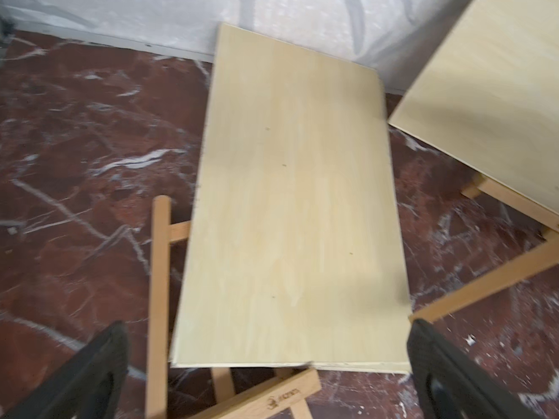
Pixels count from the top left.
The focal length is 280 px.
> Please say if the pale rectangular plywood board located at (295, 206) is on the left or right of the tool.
Right
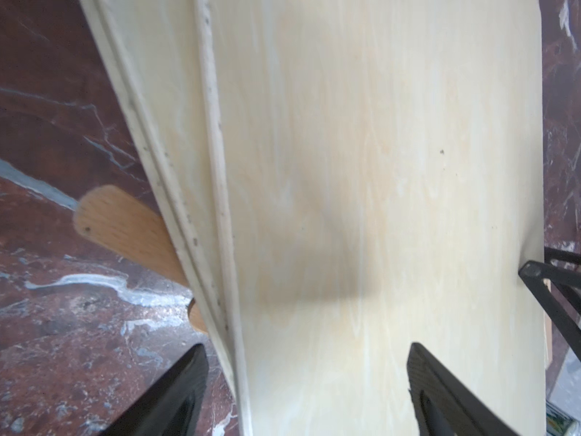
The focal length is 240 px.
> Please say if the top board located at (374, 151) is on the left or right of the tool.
Right
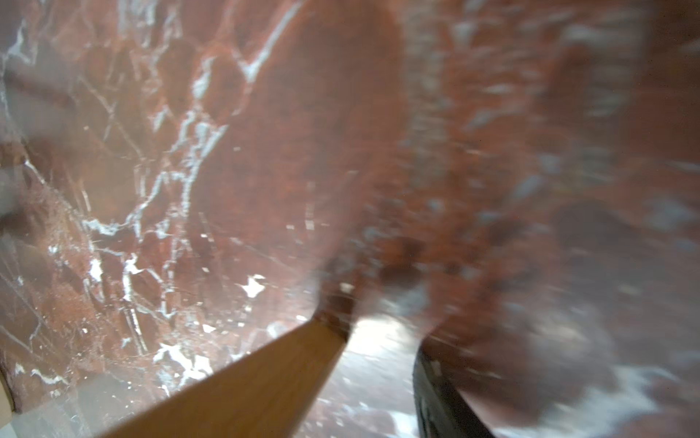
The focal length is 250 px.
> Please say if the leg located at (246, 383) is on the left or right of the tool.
Left
